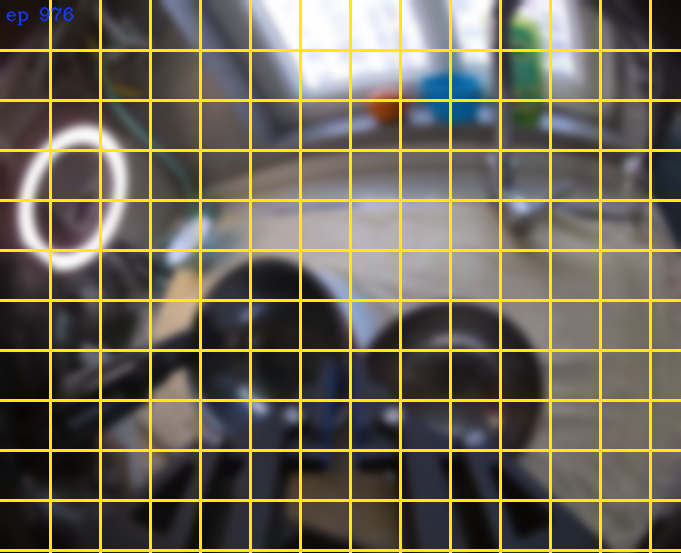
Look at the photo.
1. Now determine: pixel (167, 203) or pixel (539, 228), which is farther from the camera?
Pixel (167, 203).
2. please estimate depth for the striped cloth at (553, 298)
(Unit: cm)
21.9 centimetres.
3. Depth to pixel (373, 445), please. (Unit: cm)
7.0 centimetres.
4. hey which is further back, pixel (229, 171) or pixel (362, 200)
Pixel (229, 171).
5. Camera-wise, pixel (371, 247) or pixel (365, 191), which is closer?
Pixel (371, 247).
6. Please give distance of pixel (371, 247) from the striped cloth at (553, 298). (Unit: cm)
23.5 centimetres.
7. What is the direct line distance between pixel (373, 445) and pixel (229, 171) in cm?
66.7 centimetres.
